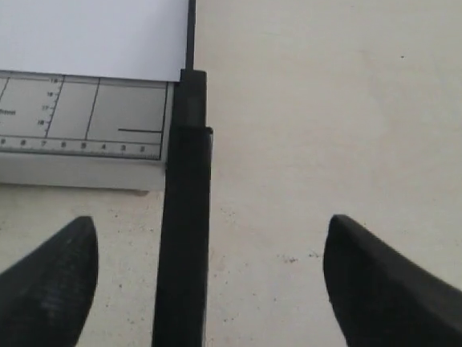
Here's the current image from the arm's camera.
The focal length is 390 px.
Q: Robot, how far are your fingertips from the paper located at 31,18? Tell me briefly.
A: Straight-line range from the fingertips to the paper located at 31,18: 0.21 metres.
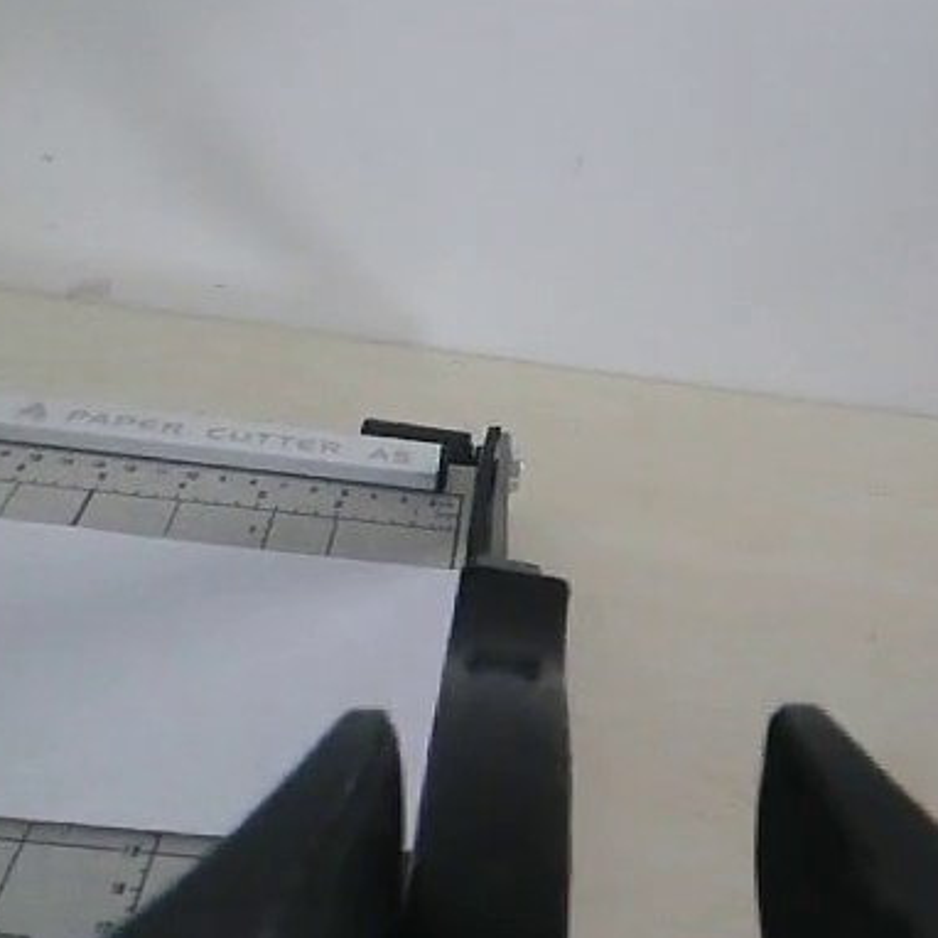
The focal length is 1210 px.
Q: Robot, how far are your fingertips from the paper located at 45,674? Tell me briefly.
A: Straight-line range from the fingertips to the paper located at 45,674: 0.25 metres.
